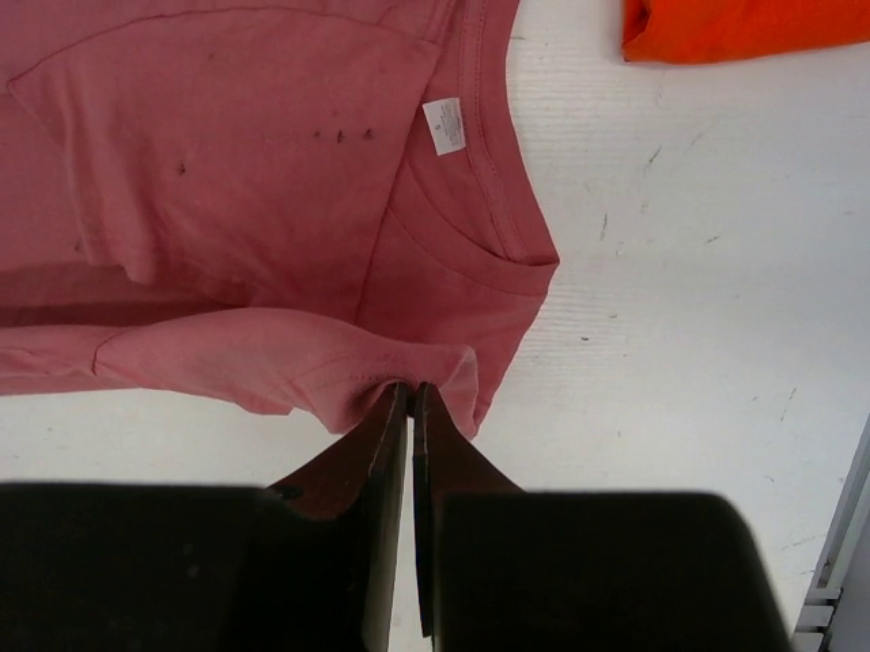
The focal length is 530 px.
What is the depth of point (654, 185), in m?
0.294
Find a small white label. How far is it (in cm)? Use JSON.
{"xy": [442, 114], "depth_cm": 27.9}
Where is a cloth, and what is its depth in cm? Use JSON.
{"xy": [239, 224], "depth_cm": 29.9}
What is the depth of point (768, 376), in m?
0.336
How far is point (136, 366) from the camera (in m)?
0.297
